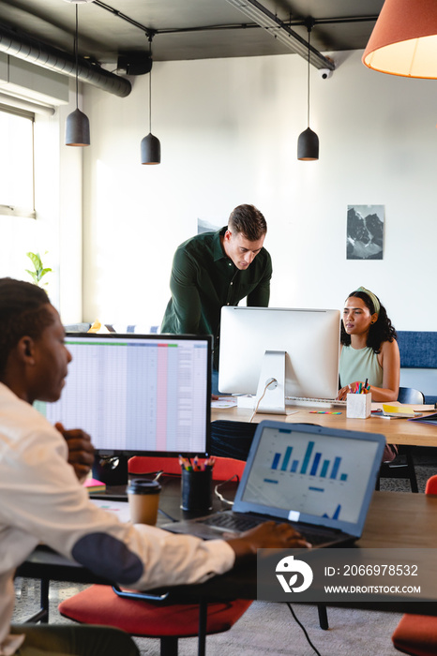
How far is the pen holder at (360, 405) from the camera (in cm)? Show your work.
Edges: (358, 393), (358, 418)
True size ≈ 10.9 cm
Size in pixels = 418 − 393 = 25 px
Focal length ≈ 750 px
Depth = focal length × true size ÷ size in pixels = 750 × 10.9 ÷ 25 = 327.0 cm
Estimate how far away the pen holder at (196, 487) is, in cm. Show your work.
Edges: (197, 470), (197, 513)
True size ≈ 10.1 cm
Size in pixels = 513 − 470 = 43 px
Depth = focal length × true size ÷ size in pixels = 750 × 10.1 ÷ 43 = 176.2 cm
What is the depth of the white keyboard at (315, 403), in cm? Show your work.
Edges: (285, 401), (345, 404)
True size ≈ 28.5 cm
Size in pixels = √((345 − 285)² + (404 − 401)²) = 60 px
Depth = focal length × true size ÷ size in pixels = 750 × 28.5 ÷ 60 = 356.2 cm
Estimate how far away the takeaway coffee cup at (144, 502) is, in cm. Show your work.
Edges: (144, 478), (144, 524)
True size ≈ 10.1 cm
Size in pixels = 524 − 478 = 46 px
Depth = focal length × true size ÷ size in pixels = 750 × 10.1 ÷ 46 = 164.7 cm
